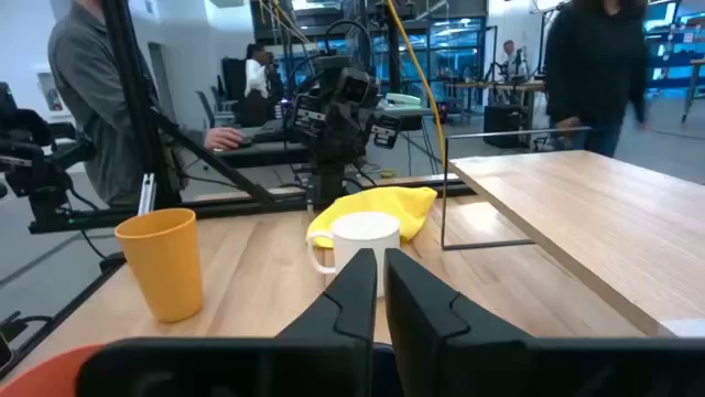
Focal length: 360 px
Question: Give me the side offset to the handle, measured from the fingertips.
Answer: left by 5.1 centimeters

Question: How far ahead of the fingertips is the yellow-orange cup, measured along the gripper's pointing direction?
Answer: 24.8 centimeters

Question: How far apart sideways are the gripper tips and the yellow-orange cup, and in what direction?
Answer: left by 21.6 centimeters

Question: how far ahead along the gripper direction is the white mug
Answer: 30.1 centimeters

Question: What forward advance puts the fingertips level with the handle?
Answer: 34.6 centimeters

